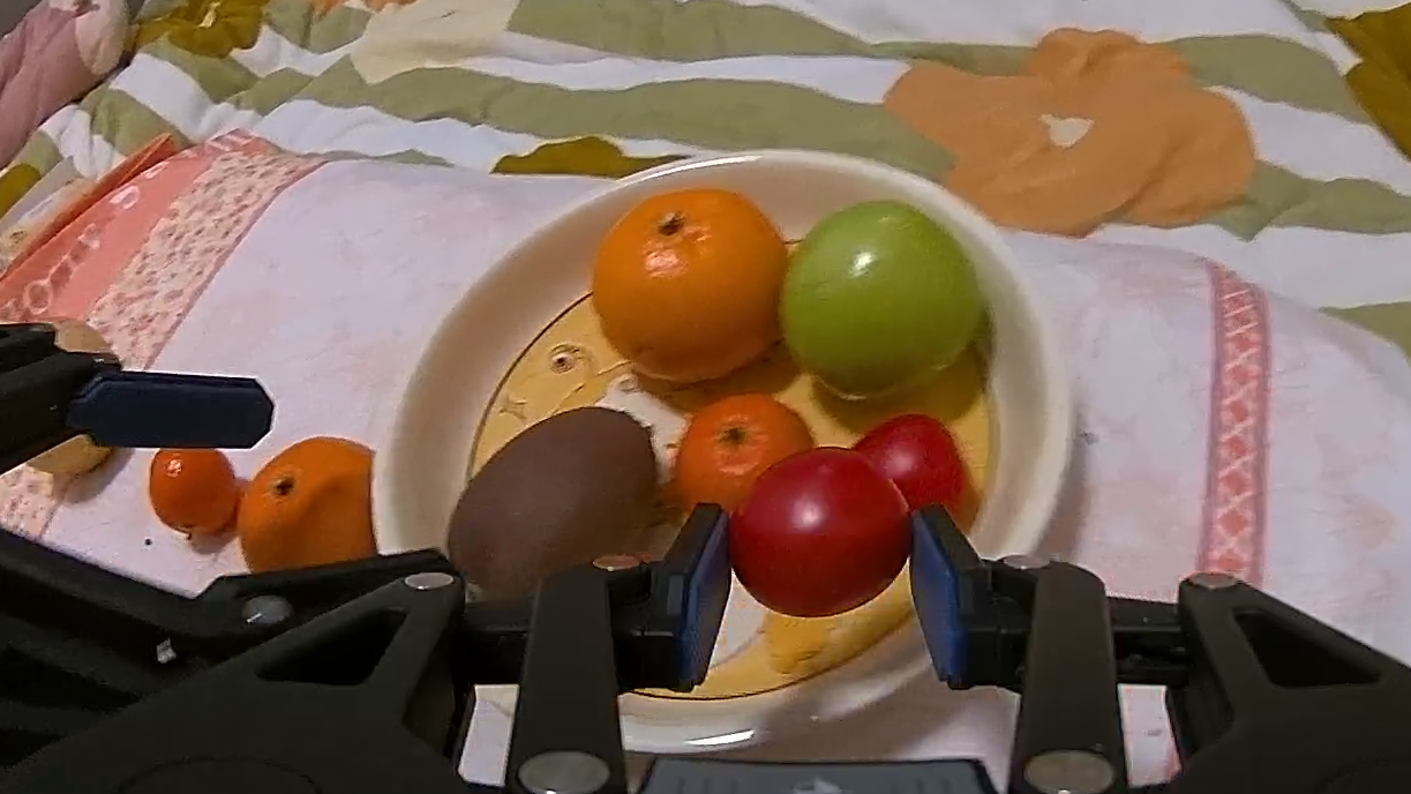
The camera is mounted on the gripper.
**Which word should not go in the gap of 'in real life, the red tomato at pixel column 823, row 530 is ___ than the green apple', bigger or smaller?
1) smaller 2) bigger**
2)

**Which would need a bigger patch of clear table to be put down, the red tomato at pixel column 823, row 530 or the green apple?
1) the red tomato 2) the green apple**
2)

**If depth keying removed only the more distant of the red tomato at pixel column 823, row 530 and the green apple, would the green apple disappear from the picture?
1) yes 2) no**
1)

